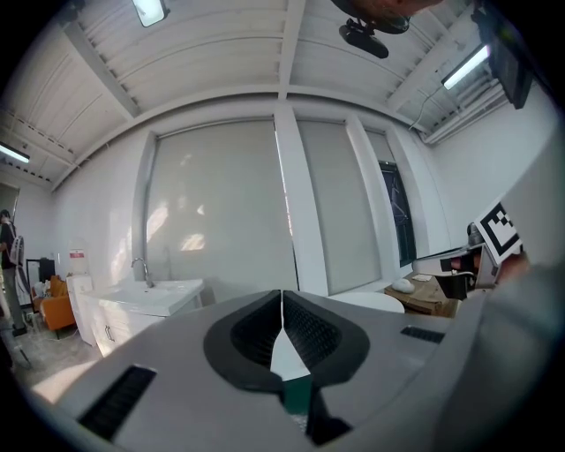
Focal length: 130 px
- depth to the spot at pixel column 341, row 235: 133.3 centimeters.
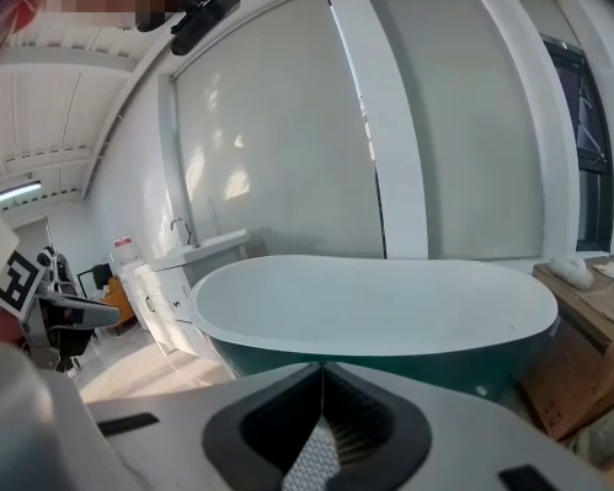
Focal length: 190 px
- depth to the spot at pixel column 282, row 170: 119.2 centimeters.
